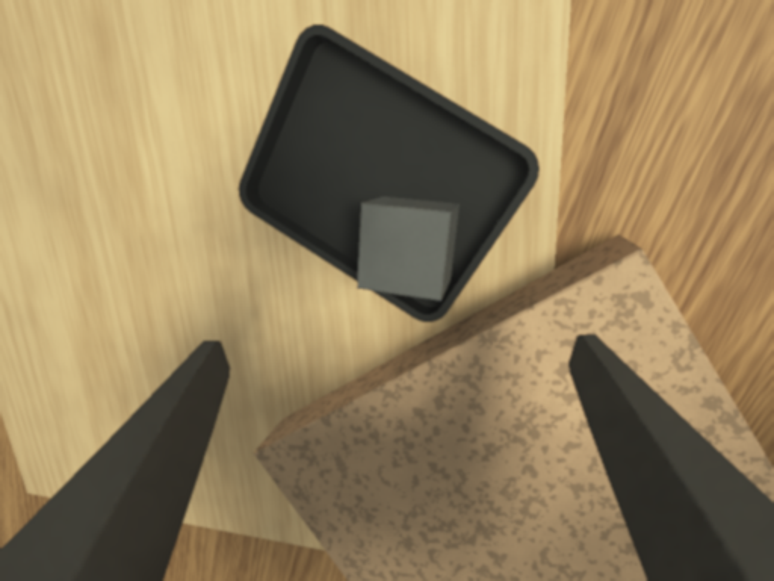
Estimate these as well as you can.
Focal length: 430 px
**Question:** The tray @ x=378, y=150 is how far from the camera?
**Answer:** 18.1cm.

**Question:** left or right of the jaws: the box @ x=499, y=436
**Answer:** Right.

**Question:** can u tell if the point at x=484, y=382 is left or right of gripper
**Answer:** Right.

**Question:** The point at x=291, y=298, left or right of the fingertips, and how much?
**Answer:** 5.2cm to the left.

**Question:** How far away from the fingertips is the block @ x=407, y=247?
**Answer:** 5.6cm.

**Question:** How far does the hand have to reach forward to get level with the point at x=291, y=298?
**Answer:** 9.1cm.

